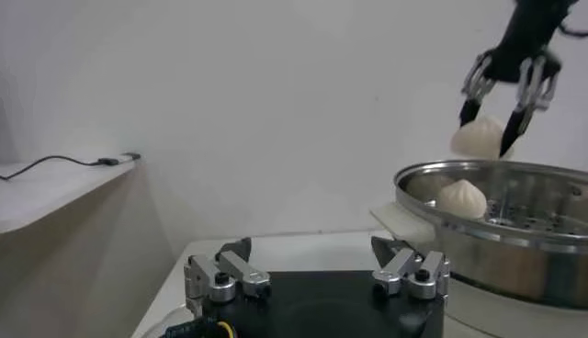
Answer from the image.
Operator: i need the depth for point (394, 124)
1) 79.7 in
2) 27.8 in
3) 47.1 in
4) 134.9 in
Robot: 2) 27.8 in
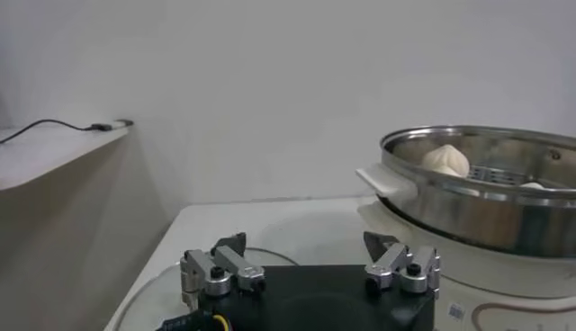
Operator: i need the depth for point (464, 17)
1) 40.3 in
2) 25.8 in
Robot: 2) 25.8 in
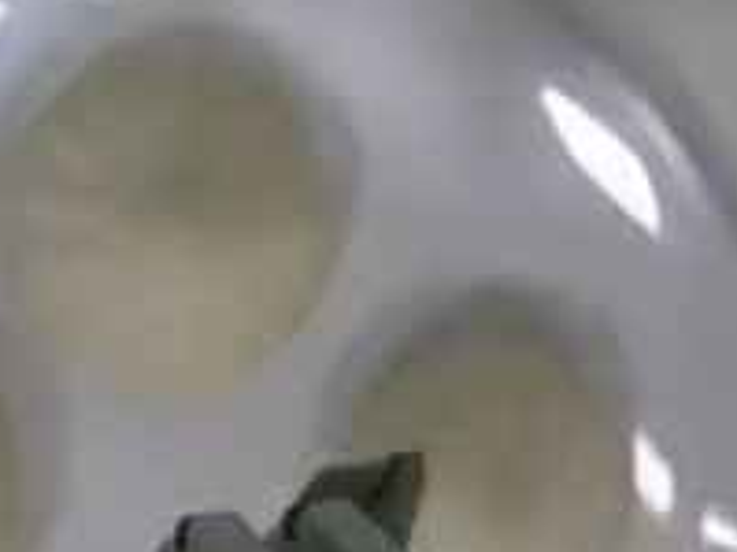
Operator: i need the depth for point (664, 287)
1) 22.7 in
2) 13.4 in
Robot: 2) 13.4 in
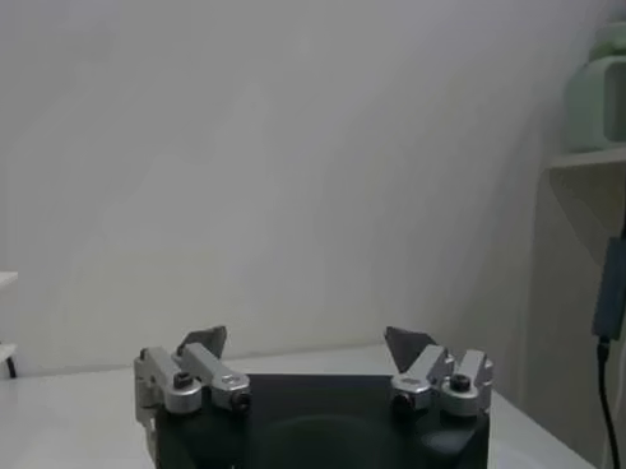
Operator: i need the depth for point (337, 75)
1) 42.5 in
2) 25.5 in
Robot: 2) 25.5 in
